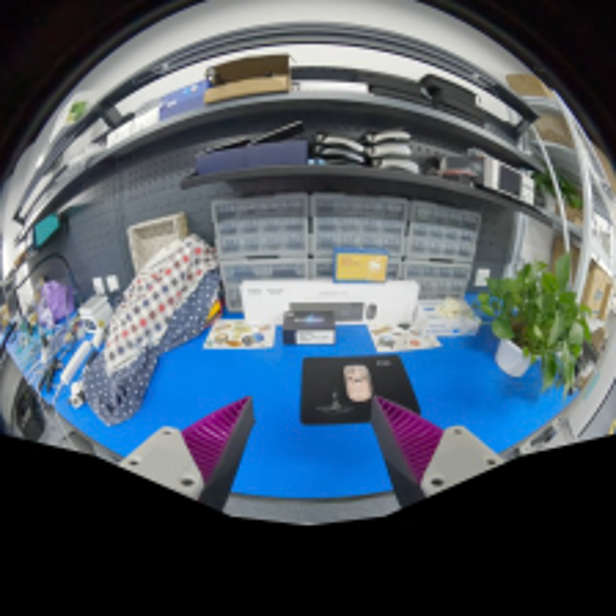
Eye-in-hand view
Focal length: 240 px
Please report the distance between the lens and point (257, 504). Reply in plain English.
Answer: Close to 77.5 centimetres.
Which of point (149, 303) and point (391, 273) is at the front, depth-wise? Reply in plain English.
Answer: Point (149, 303) is nearer the lens.
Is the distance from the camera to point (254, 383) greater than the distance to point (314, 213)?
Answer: No.
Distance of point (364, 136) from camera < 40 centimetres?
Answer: No.
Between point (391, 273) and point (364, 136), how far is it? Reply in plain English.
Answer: I get 43.2 centimetres.
